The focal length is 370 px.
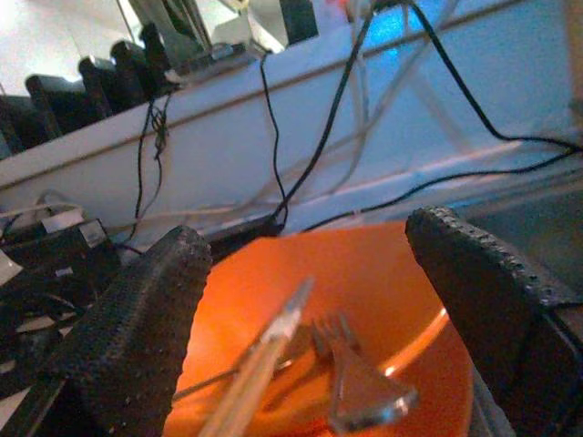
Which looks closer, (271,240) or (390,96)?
(271,240)

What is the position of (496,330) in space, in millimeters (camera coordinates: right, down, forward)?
(39, 21, 69)

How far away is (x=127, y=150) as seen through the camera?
1.817 ft

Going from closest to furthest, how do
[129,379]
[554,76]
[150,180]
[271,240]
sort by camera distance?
[129,379] → [271,240] → [554,76] → [150,180]

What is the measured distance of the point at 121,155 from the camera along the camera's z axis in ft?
1.83

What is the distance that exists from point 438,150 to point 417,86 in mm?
88

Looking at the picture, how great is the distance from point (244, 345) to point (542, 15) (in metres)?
0.47

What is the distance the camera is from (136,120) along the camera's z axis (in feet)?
1.72

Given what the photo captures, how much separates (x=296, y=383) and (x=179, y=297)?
14.3 cm

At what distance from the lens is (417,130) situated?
1.563 ft

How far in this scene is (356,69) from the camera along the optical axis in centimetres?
45.6

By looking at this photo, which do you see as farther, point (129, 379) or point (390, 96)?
point (390, 96)

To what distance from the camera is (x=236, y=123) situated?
1.665 feet

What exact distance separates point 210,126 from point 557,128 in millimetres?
443

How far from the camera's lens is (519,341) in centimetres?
6.3

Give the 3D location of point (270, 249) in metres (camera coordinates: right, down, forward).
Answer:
(-0.019, 0.025, 0.302)

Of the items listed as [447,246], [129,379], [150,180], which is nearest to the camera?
[129,379]

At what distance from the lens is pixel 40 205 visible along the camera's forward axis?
2.002ft

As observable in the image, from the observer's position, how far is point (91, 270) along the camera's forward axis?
1.716 ft

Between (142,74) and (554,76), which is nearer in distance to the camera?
(554,76)

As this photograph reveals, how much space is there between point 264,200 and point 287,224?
0.05 metres

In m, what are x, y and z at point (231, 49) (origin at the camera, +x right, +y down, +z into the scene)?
(-0.073, -0.203, 0.437)

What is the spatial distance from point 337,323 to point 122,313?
0.19 metres
